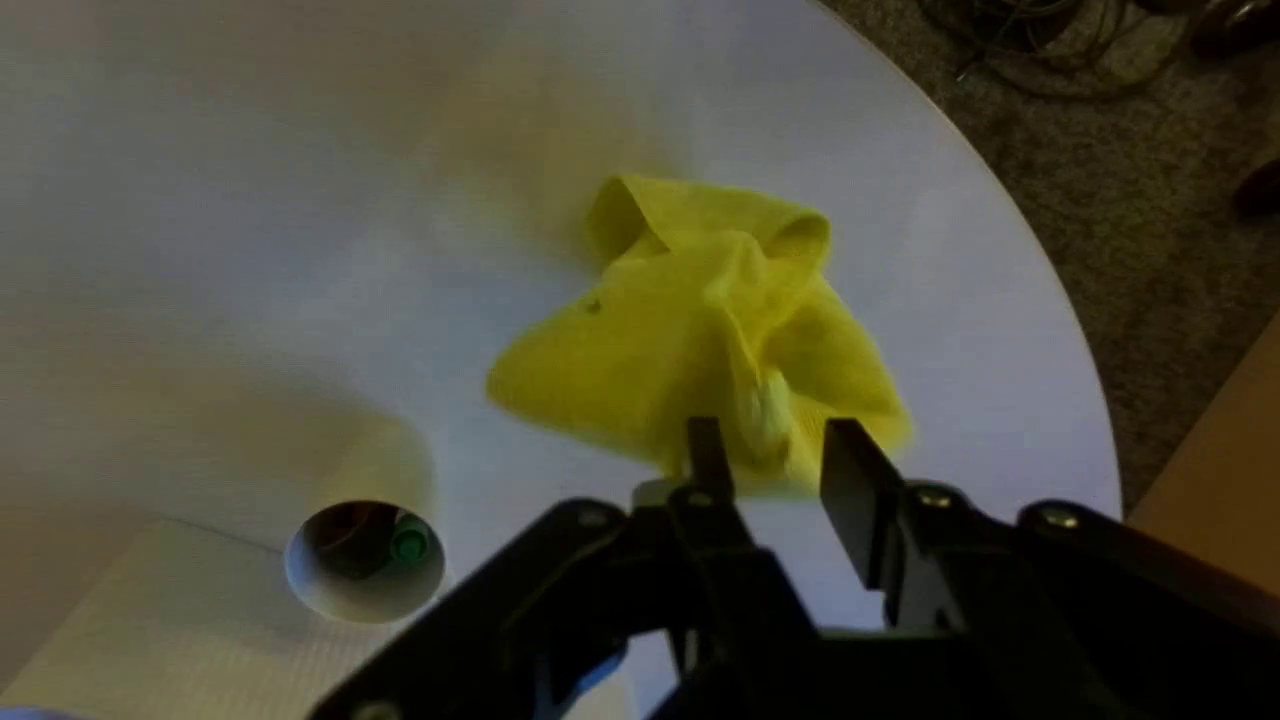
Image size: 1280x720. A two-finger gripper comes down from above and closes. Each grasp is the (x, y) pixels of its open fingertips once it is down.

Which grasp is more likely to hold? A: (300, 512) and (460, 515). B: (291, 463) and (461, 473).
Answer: A

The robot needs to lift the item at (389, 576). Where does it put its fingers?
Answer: [[299, 499], [456, 530]]

